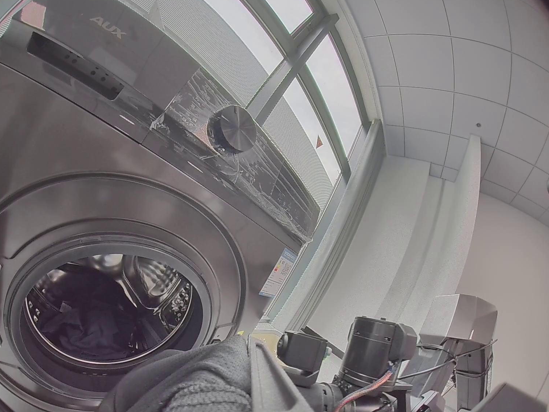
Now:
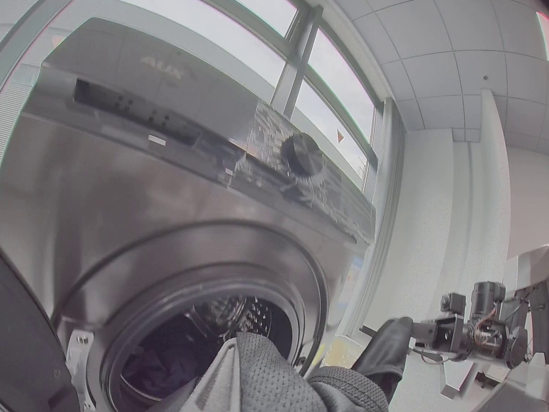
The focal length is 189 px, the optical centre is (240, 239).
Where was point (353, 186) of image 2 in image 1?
[294, 177]
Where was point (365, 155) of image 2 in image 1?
[340, 166]
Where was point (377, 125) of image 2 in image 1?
[359, 142]
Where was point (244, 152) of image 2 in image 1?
[163, 113]
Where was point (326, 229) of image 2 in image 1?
[252, 211]
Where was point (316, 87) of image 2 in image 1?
[307, 88]
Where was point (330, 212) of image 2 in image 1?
[258, 195]
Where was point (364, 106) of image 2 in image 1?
[351, 121]
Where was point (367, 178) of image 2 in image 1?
[337, 188]
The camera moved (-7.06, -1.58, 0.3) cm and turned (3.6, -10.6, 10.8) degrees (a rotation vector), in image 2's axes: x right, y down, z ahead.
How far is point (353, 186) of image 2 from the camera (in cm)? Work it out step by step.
Same point in image 1: (294, 177)
Lens distortion: too large to triangulate
Depth ≈ 31.5 cm
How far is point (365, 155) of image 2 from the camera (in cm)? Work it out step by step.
Same point in image 1: (340, 166)
Lens distortion: too large to triangulate
Depth ≈ 170.8 cm
